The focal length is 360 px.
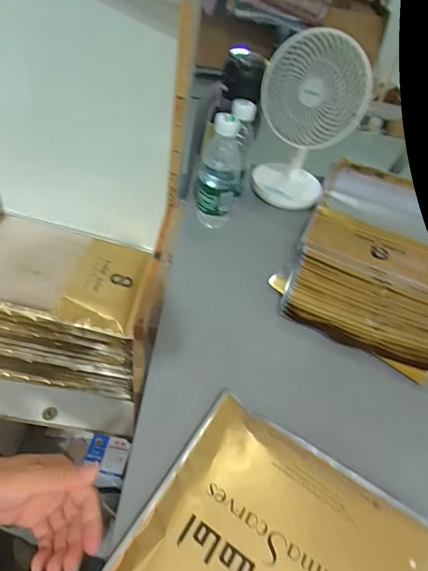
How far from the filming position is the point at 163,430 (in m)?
0.389

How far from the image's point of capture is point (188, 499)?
0.323 meters

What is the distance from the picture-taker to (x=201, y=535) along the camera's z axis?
306 millimetres

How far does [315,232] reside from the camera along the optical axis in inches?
23.63

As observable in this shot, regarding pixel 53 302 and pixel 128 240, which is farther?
pixel 128 240

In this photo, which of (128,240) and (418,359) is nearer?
(418,359)

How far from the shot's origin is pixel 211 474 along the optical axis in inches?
13.26

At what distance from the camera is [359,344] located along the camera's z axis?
1.579 feet

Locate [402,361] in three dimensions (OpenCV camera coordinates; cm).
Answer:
(24.5, 9.8, 47.0)

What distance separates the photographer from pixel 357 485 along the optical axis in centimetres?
35.3

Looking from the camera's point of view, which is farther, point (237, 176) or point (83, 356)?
point (83, 356)

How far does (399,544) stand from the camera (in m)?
0.320

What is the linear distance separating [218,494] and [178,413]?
95 mm

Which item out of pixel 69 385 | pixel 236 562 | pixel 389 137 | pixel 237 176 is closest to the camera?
pixel 236 562

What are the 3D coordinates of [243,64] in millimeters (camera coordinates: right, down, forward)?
(47, -357, 586)

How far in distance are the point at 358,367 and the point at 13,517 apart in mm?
415

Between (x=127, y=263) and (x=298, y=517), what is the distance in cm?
52.8

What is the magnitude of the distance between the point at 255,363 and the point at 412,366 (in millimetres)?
202

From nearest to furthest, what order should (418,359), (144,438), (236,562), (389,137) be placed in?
(236,562) → (144,438) → (418,359) → (389,137)

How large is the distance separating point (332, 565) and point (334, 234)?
0.453 metres

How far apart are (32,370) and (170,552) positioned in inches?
20.75

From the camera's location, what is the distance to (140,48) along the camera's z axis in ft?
2.015

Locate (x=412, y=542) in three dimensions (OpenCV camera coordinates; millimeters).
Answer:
(177, 230, 324)
